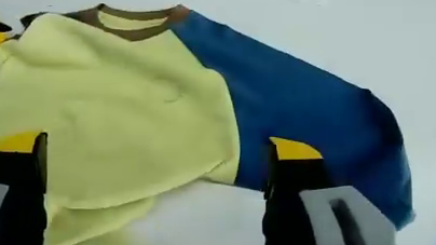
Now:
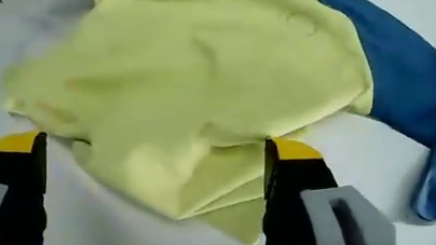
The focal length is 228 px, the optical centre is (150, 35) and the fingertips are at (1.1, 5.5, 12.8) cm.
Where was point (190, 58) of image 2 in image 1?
[58, 127]
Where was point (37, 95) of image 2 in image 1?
out of view
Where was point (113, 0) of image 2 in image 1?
[10, 66]
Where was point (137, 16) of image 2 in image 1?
[24, 85]
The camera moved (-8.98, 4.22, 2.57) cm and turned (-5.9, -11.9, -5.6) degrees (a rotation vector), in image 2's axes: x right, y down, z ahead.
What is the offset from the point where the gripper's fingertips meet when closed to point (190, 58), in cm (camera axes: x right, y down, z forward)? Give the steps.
In image 1: (58, 127)
Lens distortion: too large to triangulate
Estimated depth ≈ 19.6 cm
Right of the camera = (x − centre x) × depth ÷ focal length = (190 − 150) × 19.6 ÷ 228 = 3.4 cm
Down from the camera = (y − centre y) × depth ÷ focal length = (58 − 35) × 19.6 ÷ 228 = 2.0 cm
Offset = (right, down, depth) − fingertips = (3.4, 2.0, 19.6) − (1.1, 5.5, 12.8) = (2.3, -3.5, 6.8) cm
Between the fingers? no
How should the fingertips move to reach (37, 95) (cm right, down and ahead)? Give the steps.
In image 1: out of view, so can't triangulate
Estimated depth ≈ 21.1 cm
Right of the camera ≈ -11.9 cm
Down from the camera ≈ 6.3 cm
Offset = (right, down, depth) − fingertips = (-11.9, 6.3, 21.1) − (1.1, 5.5, 12.8) = (-13.0, 0.8, 8.3) cm
Between the fingers? no
